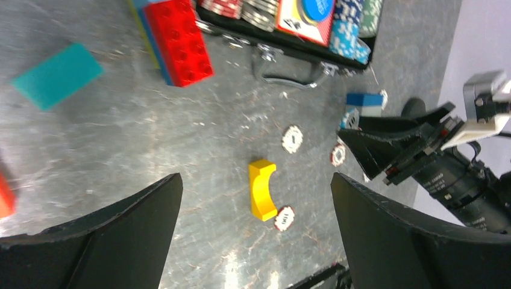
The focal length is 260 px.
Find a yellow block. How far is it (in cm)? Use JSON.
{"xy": [261, 168], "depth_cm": 32.3}
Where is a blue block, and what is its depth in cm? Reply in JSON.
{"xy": [53, 79], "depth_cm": 17.9}
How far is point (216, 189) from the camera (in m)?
0.315
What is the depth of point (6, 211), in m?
0.180
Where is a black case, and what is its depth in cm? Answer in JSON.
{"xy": [275, 42], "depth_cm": 27.8}
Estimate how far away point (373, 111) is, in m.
0.440
